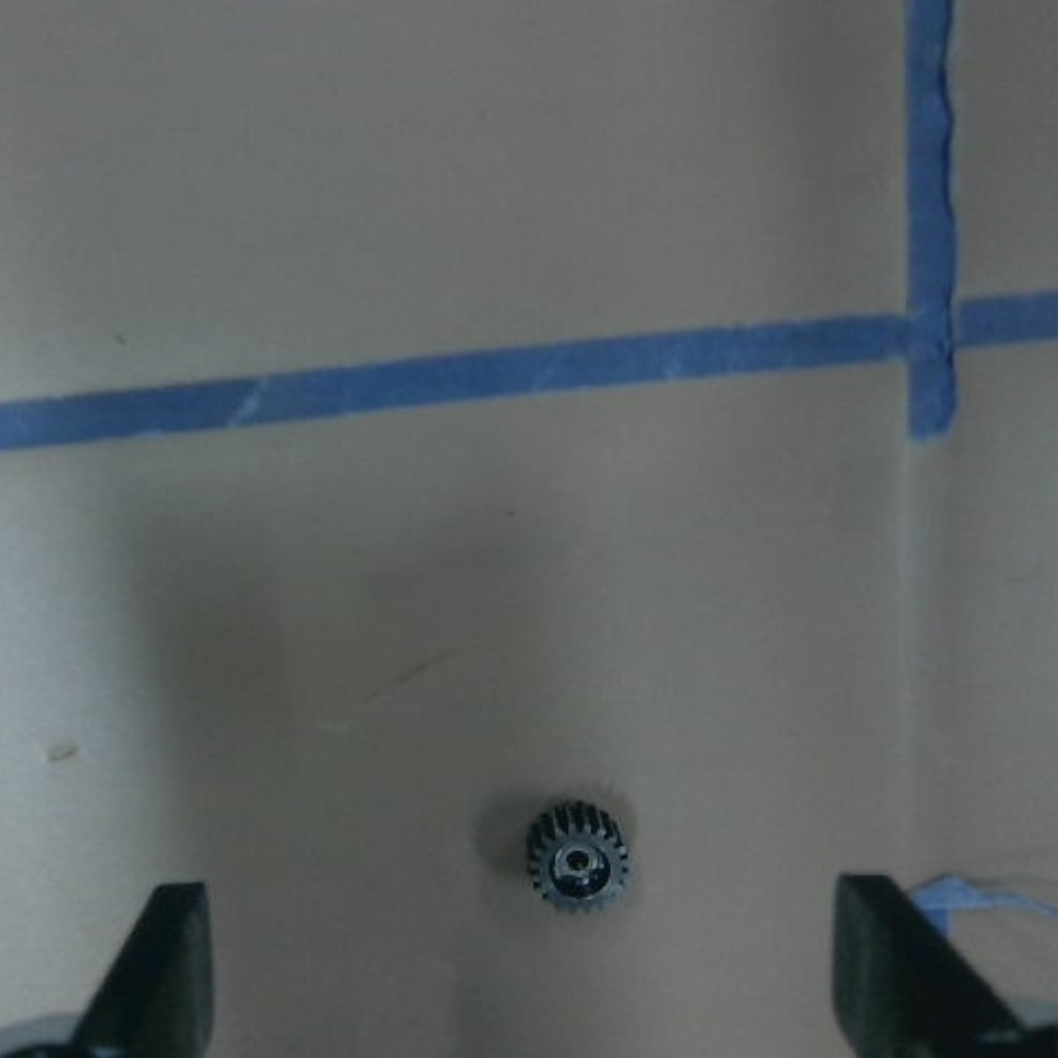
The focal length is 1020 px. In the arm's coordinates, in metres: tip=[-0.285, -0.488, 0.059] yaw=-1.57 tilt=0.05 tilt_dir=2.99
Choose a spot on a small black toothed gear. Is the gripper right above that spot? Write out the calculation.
Small black toothed gear: at (578, 858)
Spot straight below the gripper: (496, 744)
Gap right in the picture ≈ 0.018 m
Gap up in the picture ≈ -0.027 m
Picture right, in the arm's axes = (cos(yaw), sin(yaw)) = (cos(-1.57), sin(-1.57)) = (0.001, -1.000)
Picture up, in the arm's axes = (-sin(yaw), cos(yaw)) = (1.000, 0.001)
Move = gap right · picture right + gap up · picture up = 0.018 · (0.001, -1.000) + (-0.027) · (1.000, 0.001) = (-0.027, -0.018) m
New position = tip + move = (-0.285, -0.488) + (-0.027, -0.018) = (-0.312, -0.506) m
Length of the move = √((-0.027)² + (-0.018)²) = 0.032 m
Lined up (within 0.02 m)? 0.032 ≥ 0.02, so no
